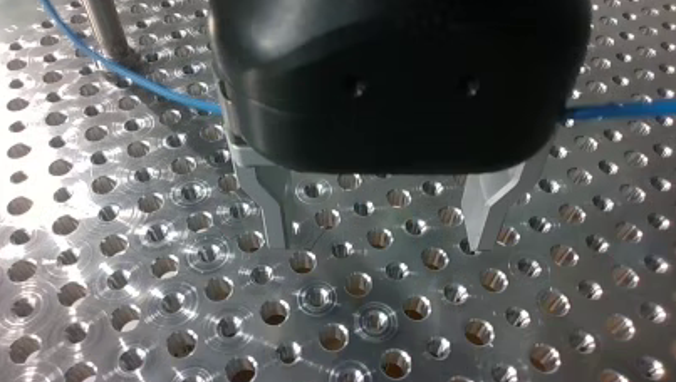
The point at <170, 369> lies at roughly 15cm from the camera.
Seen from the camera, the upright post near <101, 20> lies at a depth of 21cm.
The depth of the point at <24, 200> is 18cm.
